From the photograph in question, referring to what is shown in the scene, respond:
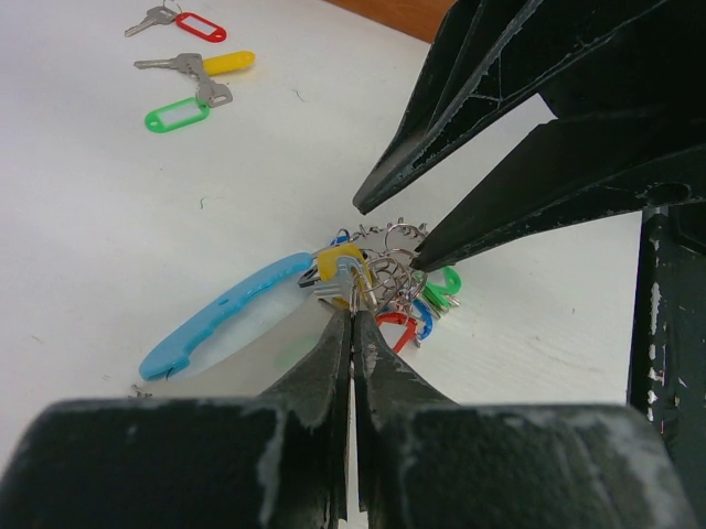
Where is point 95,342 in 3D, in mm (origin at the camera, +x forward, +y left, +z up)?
(229, 142, -42)

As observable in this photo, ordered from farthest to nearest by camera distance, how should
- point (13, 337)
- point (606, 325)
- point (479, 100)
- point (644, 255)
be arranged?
1. point (644, 255)
2. point (606, 325)
3. point (13, 337)
4. point (479, 100)

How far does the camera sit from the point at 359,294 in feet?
0.530

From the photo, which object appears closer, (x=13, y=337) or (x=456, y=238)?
(x=456, y=238)

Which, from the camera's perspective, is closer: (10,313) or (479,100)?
(479,100)

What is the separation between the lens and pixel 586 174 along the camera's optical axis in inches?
4.53

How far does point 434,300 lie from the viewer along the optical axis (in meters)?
0.271

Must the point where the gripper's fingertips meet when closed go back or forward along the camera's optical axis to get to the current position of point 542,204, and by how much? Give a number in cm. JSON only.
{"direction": "back", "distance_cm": 2.6}

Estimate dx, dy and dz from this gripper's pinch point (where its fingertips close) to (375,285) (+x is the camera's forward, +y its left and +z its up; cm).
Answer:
(1.5, -0.8, 1.1)

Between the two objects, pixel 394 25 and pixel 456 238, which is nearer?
pixel 456 238

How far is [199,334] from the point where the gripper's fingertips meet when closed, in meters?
0.120

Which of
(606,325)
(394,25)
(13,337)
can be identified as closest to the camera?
(13,337)

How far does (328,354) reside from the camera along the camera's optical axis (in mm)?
102

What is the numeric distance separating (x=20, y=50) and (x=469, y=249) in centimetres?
38.6

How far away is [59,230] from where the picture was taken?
0.258m

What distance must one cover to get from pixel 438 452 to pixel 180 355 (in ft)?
0.706

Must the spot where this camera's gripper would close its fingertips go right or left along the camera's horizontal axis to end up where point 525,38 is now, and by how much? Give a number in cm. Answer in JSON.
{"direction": "right", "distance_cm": 4.1}

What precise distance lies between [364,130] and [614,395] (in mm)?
262

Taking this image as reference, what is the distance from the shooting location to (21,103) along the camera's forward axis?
0.303 meters

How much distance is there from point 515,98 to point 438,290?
17.5cm

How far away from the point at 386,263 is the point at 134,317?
0.156m

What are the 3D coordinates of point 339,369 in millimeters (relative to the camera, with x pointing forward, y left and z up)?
(92, 4, -23)

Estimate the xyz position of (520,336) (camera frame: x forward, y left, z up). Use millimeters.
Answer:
(279, -104, -48)

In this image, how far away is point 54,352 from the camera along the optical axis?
223mm

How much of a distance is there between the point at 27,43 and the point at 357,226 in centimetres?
29.9

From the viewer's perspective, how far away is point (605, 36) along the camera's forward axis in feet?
0.315

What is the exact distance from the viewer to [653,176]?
4.25 inches
